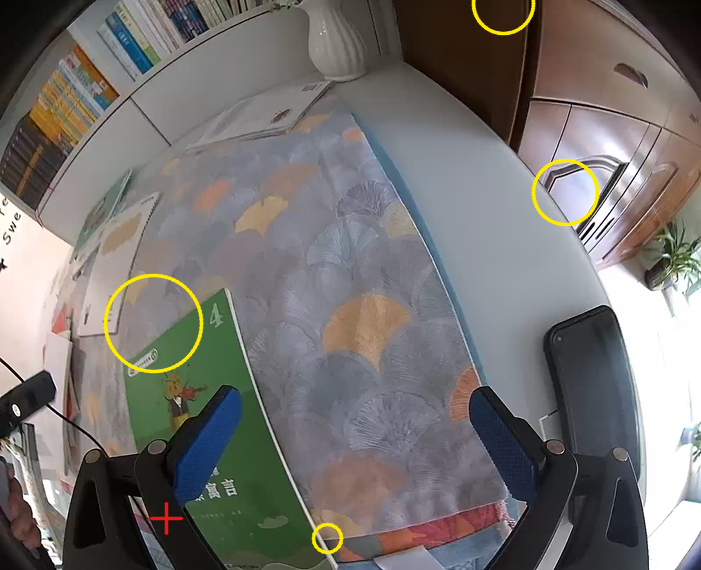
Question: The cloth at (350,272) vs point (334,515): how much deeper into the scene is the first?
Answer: ~57 mm

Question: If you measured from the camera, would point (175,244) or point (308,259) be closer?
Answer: point (308,259)

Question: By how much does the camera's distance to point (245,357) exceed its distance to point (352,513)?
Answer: ~50 mm

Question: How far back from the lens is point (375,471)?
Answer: ~147 mm

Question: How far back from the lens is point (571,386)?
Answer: ~132 mm

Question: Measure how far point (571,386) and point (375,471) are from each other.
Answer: ~144 mm

